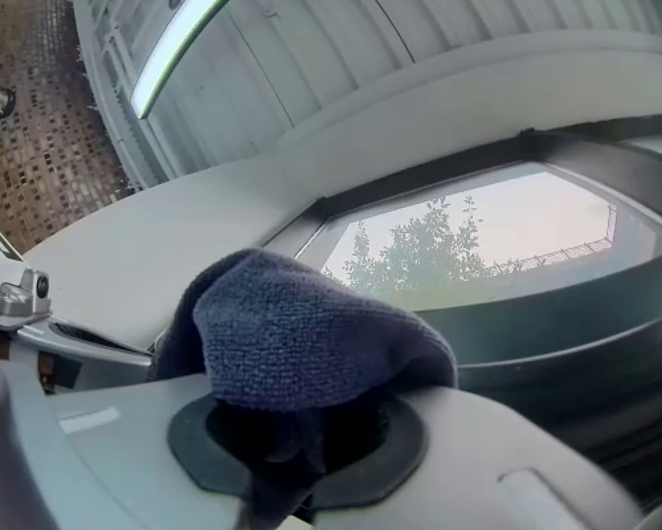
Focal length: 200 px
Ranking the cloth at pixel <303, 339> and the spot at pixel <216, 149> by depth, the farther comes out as the spot at pixel <216, 149>.
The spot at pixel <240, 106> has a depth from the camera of 102 cm.
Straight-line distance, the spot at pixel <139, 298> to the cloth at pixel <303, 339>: 42 cm.
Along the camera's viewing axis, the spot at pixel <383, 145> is 75 cm out.
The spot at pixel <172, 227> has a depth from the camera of 36 cm.
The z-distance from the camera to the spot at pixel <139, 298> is 28 cm.
